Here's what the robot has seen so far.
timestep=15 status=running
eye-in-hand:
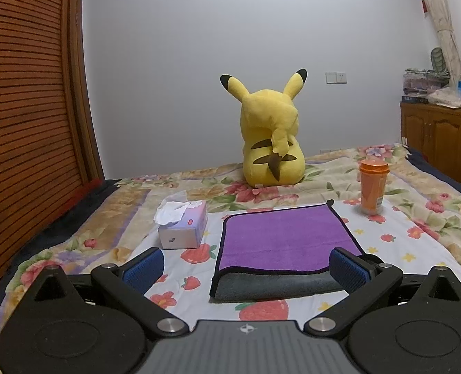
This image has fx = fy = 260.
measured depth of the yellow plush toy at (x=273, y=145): 33 inches.
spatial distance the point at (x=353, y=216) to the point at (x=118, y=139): 72 inches.
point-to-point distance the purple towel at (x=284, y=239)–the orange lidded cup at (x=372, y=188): 10 inches.
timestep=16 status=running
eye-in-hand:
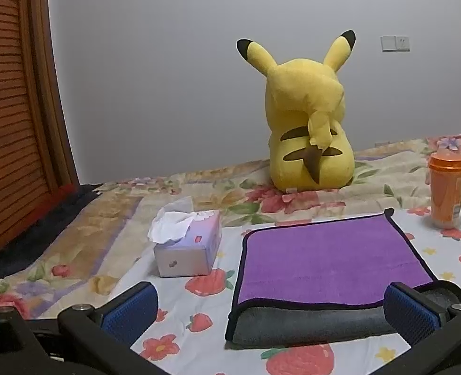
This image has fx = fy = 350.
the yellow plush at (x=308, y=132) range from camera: 34 inches.
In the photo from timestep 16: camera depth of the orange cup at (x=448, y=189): 21 inches.
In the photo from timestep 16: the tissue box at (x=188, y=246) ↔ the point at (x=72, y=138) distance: 68 inches.
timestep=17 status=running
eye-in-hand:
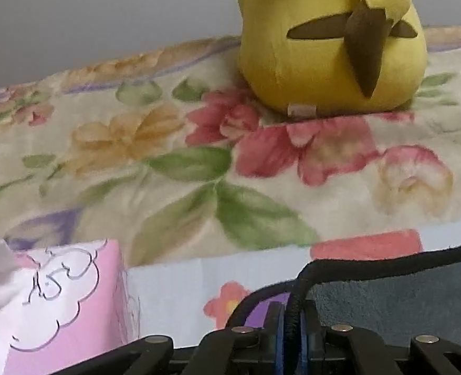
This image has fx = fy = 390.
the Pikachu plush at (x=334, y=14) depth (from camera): 14 inches.
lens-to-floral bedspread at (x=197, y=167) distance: 14 inches.
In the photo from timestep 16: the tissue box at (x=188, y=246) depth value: 21 inches.
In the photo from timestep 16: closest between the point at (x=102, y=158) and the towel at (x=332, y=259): The towel at (x=332, y=259).
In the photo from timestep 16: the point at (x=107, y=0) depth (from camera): 67 inches.
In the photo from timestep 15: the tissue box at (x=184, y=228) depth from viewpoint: 21 inches.
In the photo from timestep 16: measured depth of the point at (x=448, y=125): 68 inches.
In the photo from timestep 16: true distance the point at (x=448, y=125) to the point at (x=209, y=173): 57 inches.
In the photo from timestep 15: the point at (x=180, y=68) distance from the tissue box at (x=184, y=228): 59 inches.
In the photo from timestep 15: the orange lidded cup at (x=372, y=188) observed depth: 22 inches.
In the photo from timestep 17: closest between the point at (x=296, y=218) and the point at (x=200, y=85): The point at (x=296, y=218).
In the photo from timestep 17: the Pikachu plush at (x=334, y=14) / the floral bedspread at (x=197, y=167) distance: 8 inches.
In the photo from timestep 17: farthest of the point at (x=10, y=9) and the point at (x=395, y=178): The point at (x=10, y=9).
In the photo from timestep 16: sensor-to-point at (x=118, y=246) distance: 29 inches.
